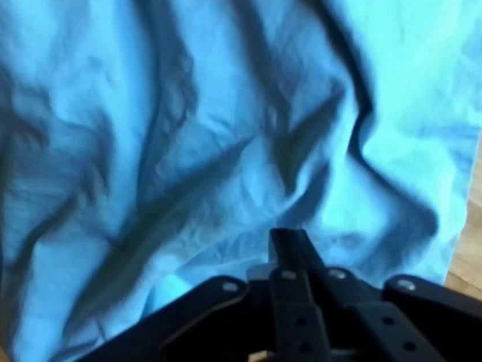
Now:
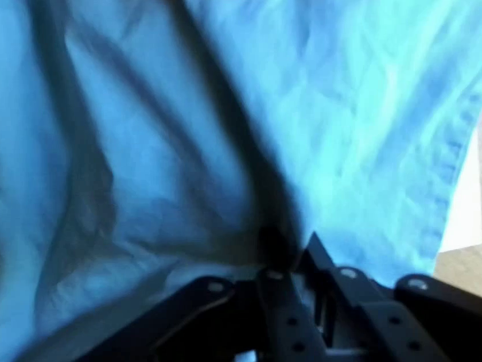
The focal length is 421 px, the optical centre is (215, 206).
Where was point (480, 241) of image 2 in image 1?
out of view
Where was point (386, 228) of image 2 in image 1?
[441, 84]
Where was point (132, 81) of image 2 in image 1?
out of view
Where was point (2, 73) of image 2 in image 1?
out of view
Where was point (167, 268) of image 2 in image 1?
[253, 138]
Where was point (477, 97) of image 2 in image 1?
out of view
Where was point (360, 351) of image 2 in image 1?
on the gripper
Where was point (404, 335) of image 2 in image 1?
on the gripper
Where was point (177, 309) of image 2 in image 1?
on the gripper
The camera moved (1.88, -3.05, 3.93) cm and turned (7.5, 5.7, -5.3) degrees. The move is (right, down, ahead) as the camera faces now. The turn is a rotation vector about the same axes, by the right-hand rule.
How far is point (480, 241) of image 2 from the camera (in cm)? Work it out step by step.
Match in image 1: out of view, so can't triangulate
Depth by eye ~ 20.9 cm
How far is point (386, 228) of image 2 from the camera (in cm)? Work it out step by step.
Match in image 1: (441, 84)
Lens distortion: small
Corrected for the turn = (441, 84) rotated by (-7.5, -5.7, 5.3) degrees = (392, 164)
Disparity in y = 164 - 228 = -64 px
Pixels from centre = 164 - 206 = -42 px
Depth = (focal length * move down - pixels from centre * move ahead) / disparity = (421 * (-3.05) - (-42) * 3.93) / (-64) = (-1284.05 - (-165.06)) / (-64) = -1118.99 / (-64) = 17.5 cm
